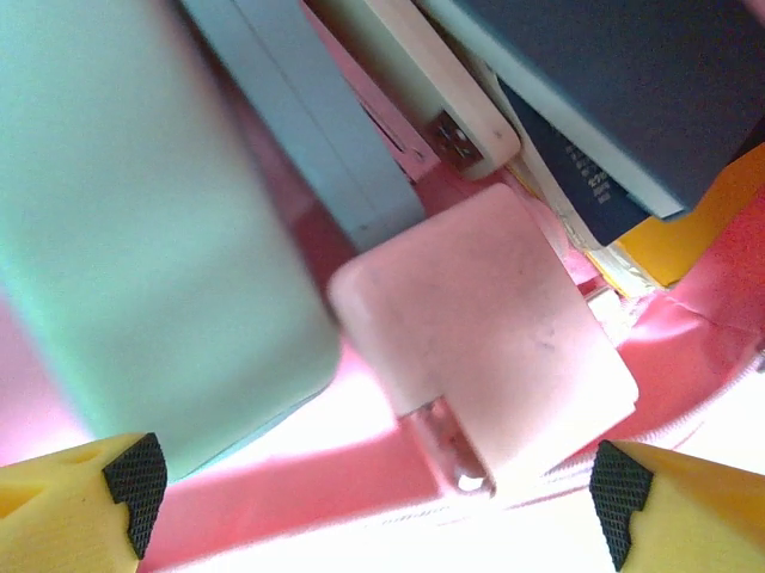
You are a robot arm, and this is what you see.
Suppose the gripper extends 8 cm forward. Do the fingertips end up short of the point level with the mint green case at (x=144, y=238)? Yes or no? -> No
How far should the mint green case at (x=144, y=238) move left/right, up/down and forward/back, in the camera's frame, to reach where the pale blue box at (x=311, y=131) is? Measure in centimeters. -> 4.1 to the right, 3.6 up, 2.3 forward
